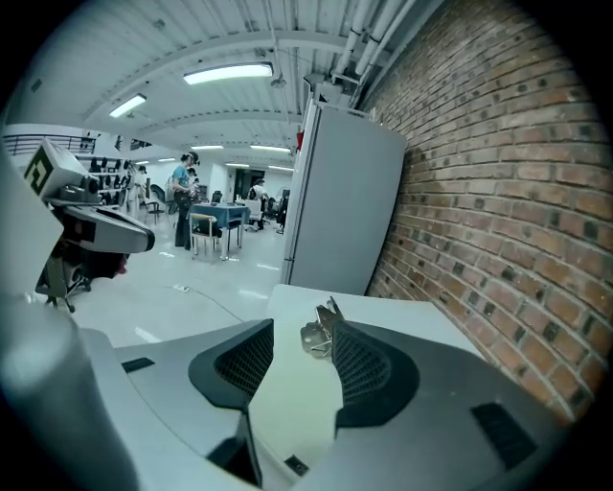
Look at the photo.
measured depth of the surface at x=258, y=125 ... 2.56 meters
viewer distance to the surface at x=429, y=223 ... 0.51 meters
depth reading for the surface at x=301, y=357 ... 0.22 meters
